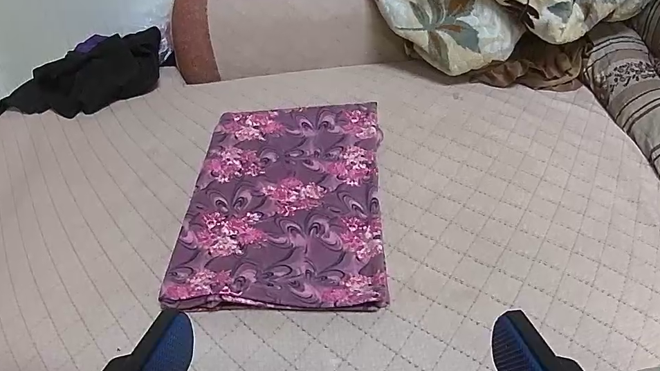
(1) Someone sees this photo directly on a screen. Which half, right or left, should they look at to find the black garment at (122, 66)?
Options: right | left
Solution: left
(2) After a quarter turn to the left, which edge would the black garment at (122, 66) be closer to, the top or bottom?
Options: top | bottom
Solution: bottom
